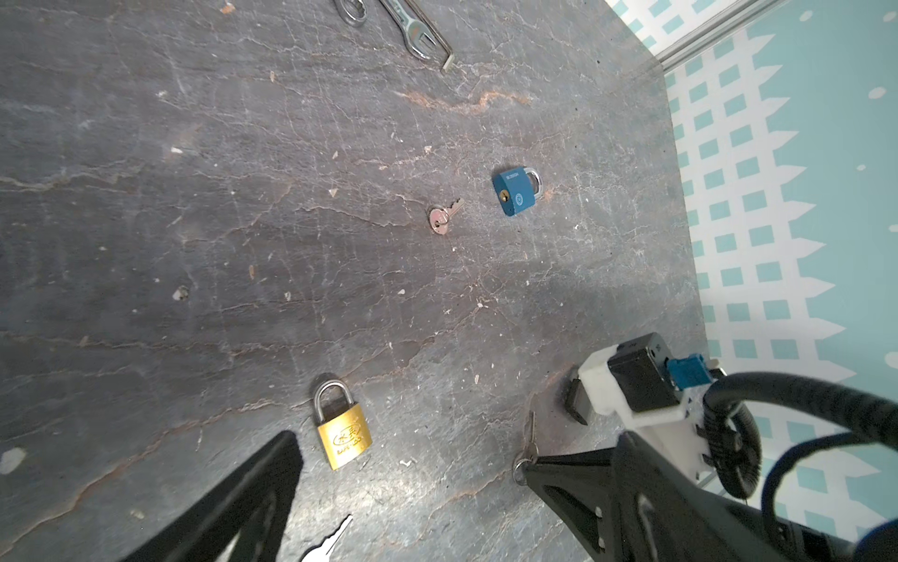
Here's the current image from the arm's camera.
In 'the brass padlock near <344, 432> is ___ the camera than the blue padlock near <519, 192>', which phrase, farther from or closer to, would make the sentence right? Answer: closer to
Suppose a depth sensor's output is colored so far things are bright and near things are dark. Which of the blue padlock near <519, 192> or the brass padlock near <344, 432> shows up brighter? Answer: the blue padlock
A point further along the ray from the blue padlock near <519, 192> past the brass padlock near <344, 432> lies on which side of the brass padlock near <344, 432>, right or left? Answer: left
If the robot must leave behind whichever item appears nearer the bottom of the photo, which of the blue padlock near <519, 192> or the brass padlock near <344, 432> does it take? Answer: the blue padlock
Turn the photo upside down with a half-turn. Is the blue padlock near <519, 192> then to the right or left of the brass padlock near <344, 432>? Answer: left
